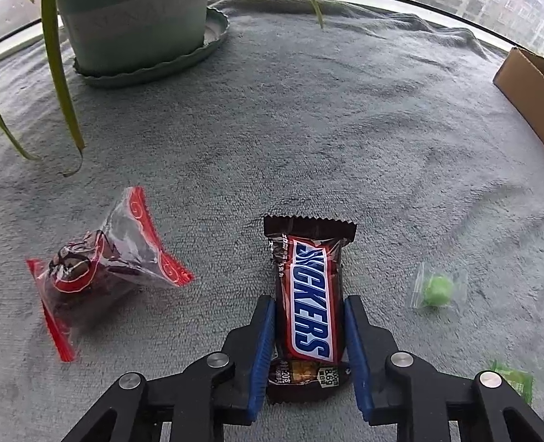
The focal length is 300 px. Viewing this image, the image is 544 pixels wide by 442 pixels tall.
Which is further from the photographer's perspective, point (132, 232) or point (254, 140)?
point (254, 140)

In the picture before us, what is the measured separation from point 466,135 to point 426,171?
0.08 metres

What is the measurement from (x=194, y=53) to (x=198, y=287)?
0.17 metres

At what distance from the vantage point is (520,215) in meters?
0.16

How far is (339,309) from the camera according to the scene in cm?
11.0

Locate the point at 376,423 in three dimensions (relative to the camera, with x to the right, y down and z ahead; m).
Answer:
(0.026, 0.054, 0.062)

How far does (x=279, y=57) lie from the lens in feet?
0.74

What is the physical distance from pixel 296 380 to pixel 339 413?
2.7cm

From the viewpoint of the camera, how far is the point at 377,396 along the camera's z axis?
6.4 cm

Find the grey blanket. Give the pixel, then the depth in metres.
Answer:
[364, 125], 0.187 metres

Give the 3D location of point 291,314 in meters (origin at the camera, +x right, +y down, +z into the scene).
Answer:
(0.007, 0.035, 0.107)

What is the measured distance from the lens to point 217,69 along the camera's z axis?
21.1cm

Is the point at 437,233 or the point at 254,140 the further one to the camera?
the point at 254,140

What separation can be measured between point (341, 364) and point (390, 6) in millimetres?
440

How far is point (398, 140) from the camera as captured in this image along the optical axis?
186 millimetres

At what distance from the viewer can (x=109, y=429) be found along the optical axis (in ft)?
0.17

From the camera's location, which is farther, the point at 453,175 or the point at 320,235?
the point at 453,175

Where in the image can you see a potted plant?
[138,0]

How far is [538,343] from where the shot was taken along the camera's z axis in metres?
0.12
